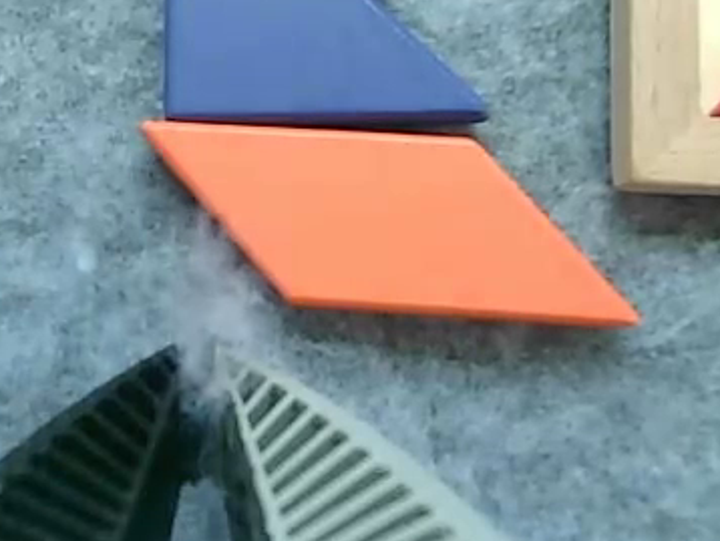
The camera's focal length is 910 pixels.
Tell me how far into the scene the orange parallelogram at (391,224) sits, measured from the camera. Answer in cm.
12.6

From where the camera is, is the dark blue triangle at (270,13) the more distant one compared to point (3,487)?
yes

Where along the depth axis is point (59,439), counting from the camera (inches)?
4.1

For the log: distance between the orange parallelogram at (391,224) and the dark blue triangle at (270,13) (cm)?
3.5

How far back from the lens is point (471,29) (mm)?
139

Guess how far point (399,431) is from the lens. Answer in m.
0.134

